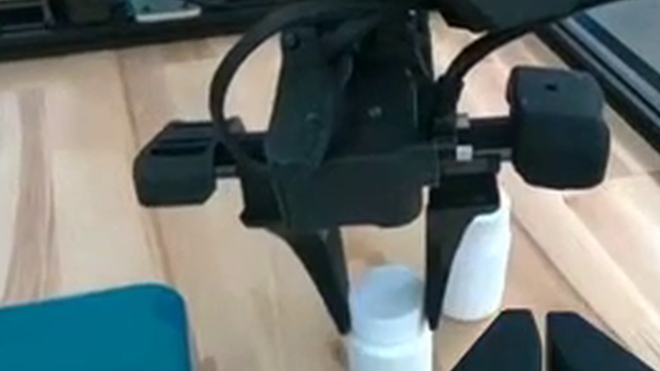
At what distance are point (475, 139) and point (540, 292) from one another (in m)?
0.172

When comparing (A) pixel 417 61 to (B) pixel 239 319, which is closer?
(A) pixel 417 61

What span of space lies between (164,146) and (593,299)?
261mm

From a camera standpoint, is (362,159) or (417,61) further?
(417,61)

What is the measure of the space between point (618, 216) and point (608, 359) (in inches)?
18.05

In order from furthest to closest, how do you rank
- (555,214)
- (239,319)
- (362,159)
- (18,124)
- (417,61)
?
1. (18,124)
2. (555,214)
3. (239,319)
4. (417,61)
5. (362,159)

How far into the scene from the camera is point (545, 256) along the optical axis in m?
0.487

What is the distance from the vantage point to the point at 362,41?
11.61 inches

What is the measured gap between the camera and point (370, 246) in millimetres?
500

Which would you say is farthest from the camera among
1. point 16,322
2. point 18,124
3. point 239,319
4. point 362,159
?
point 18,124

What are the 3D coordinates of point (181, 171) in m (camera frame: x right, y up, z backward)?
(-0.054, 0.005, -0.325)

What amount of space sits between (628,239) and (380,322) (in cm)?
22.0

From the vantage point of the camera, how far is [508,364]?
0.277ft

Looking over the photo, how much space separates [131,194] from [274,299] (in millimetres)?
135

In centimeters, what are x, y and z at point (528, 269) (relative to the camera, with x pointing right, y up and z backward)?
(11.9, -5.0, -47.7)

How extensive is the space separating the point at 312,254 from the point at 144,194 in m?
0.070

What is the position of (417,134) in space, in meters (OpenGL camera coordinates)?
(0.029, 0.017, -0.264)

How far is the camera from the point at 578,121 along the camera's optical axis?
29.8 cm

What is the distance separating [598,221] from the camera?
20.15 inches

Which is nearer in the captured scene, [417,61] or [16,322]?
[417,61]

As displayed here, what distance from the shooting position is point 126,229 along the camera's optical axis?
51.8 cm

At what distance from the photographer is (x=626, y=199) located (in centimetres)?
53.1

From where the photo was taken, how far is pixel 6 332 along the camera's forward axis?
0.381m
